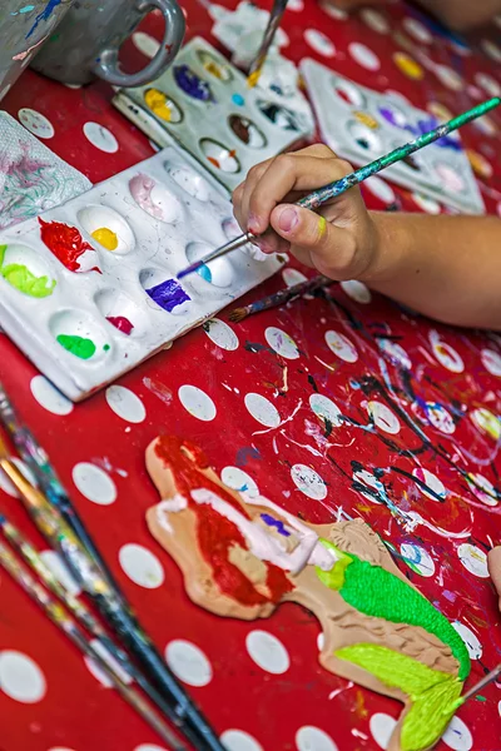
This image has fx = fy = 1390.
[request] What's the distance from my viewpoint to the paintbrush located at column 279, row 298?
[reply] 79.9 centimetres
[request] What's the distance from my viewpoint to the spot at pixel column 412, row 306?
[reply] 89.3 centimetres
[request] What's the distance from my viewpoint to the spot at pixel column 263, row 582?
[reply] 63.9 centimetres
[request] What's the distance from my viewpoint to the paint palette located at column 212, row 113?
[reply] 88.2 centimetres
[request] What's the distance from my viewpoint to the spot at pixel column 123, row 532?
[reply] 62.6 centimetres
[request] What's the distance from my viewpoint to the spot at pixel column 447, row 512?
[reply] 76.8 centimetres
